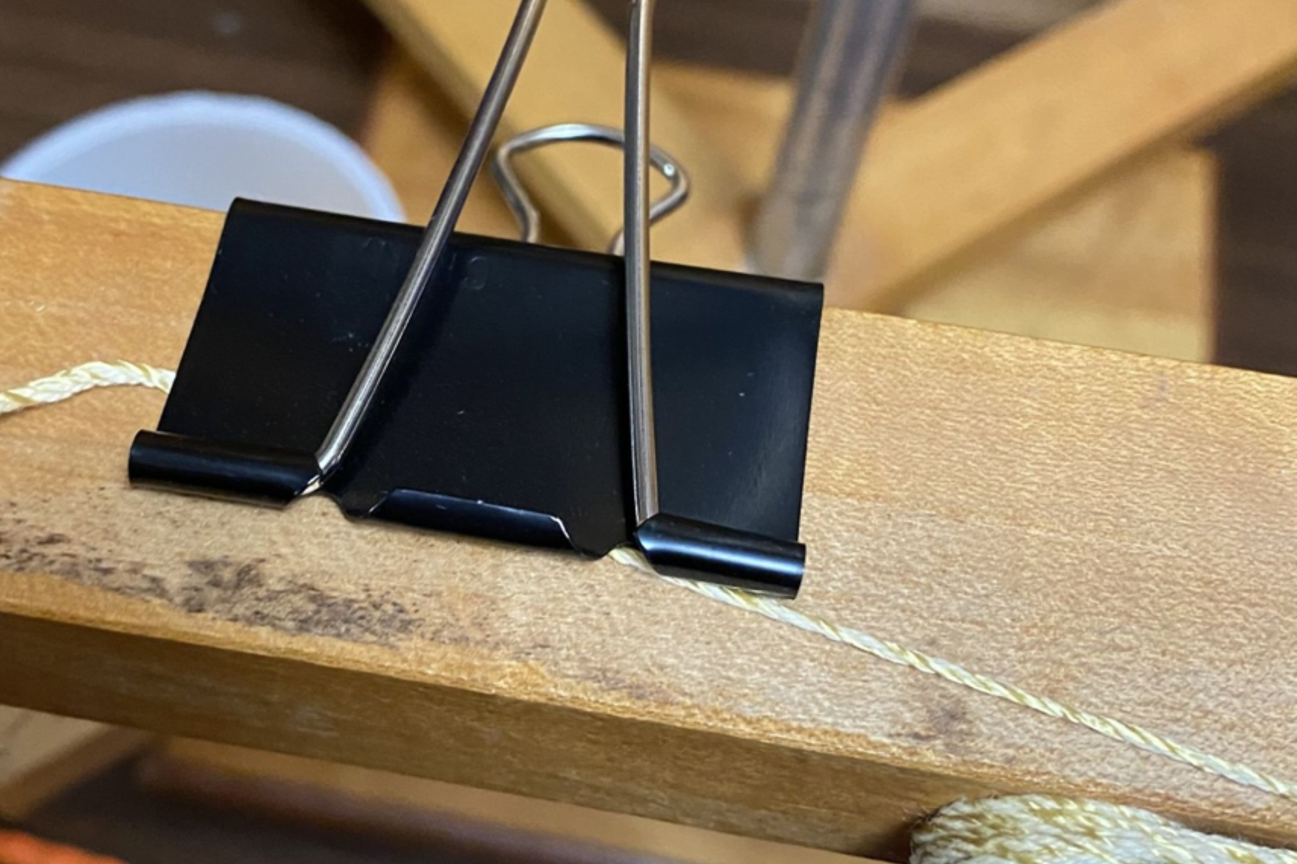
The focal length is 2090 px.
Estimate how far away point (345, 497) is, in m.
0.162
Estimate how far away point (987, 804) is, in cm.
15.7
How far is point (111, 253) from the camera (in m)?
0.170
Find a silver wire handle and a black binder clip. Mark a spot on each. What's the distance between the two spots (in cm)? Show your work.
Silver wire handle: pixel (495, 112), depth: about 17.1 cm
Black binder clip: pixel (507, 347), depth: about 16.7 cm
Offset in the image plane: about 1.9 cm
Depth offset = 17.1 - 16.7 = 0.4 cm
Distance = sqrt(offset in the image plane^2 + depth offset^2) = sqrt(1.9^2 + 0.4^2) = 1.9 cm
